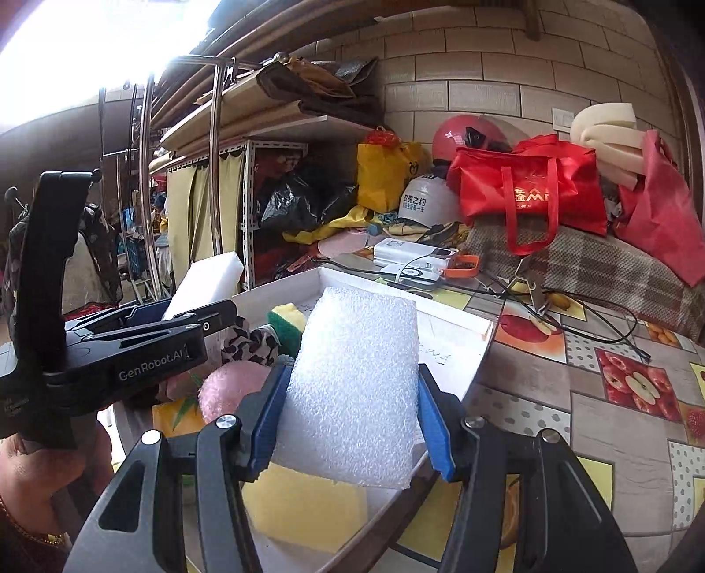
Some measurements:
Could you estimate how far point (266,381) is from the camera (mm)? Answer in JSON.
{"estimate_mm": 102}
What is the distance between the camera and point (339,375) (mm)? Answer in JSON.
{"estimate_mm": 108}
Is point (165,158) nearer to the camera than point (261,424), or the other way round? Answer in JSON.
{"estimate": "point (261,424)"}
Compared with point (280,413), is point (388,202) closer to the camera? Answer in JSON.
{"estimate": false}
Between point (540,123) and point (339,375), what's the distance (mm)? Answer in JSON.
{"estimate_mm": 1011}
